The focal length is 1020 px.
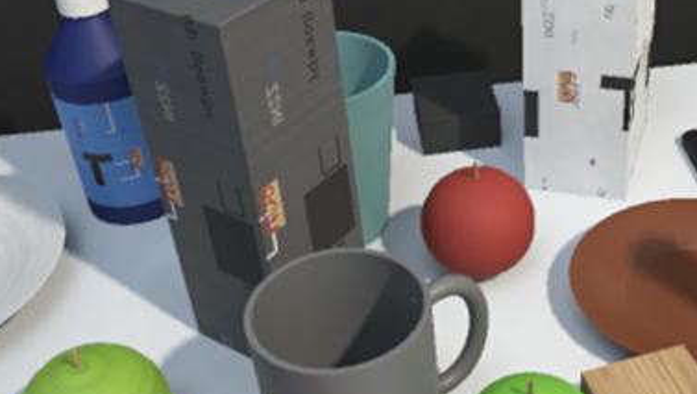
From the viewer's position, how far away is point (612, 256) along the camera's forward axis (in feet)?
1.890

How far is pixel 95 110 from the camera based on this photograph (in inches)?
24.62

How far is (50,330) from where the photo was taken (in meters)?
0.600

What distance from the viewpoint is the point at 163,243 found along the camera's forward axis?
0.655 meters

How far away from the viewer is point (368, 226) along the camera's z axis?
24.40 inches

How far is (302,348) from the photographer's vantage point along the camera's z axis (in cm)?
48.5

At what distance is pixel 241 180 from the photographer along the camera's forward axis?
1.549ft

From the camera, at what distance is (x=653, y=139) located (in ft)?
2.257
